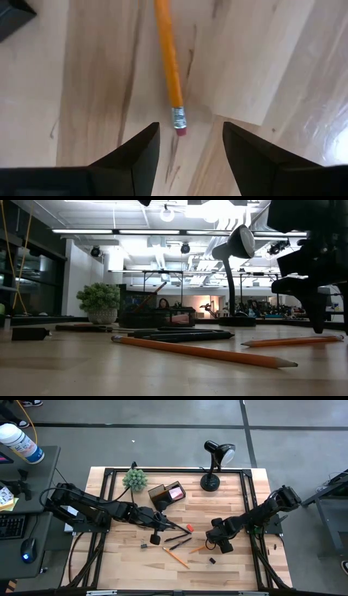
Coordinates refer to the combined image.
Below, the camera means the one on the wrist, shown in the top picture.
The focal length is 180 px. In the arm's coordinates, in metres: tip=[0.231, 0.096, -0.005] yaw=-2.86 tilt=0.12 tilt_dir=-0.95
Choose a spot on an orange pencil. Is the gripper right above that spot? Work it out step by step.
Orange pencil: at (167, 54)
Spot straight below the gripper: (194, 124)
Error right in the image: about -0.017 m
Error up in the image: about 0.043 m
Image right, in the arm's axes = (cos(yaw), sin(yaw)) = (cos(-2.86), sin(-2.86)) = (-0.961, -0.278)
Image up, in the arm's axes = (-sin(yaw), cos(yaw)) = (0.278, -0.961)
Move = error right * image right + error up * image up = -0.017 * (-0.961, -0.278) + 0.043 * (0.278, -0.961) = (0.028, -0.037) m
New position = tip + move = (0.231, 0.096) + (0.028, -0.037) = (0.259, 0.059) m
Length of the move = sqrt(0.028^2 + (-0.037)^2) = 0.046 m
Lined up (within 0.02 m)? 0.046 >= 0.02, so no
